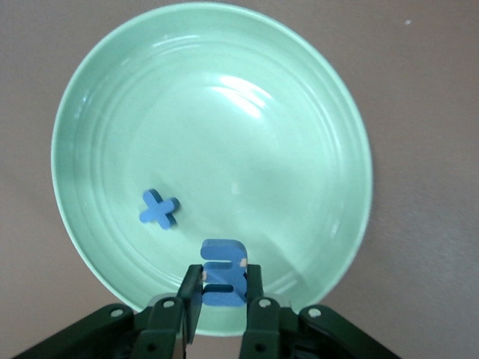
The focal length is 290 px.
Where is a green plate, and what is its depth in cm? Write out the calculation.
Pixel: (314, 111)
Opposite edges: (51, 154), (370, 159)
Size in pixels = √((370 − 51)² + (159 − 154)²) = 319 px
Actual size ≈ 19.3 cm
Distance from the camera = focal length × actual size ÷ size in pixels = 290 × 19.3 ÷ 319 = 17.5 cm
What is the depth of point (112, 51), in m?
0.170
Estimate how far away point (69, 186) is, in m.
0.196
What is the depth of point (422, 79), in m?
0.160
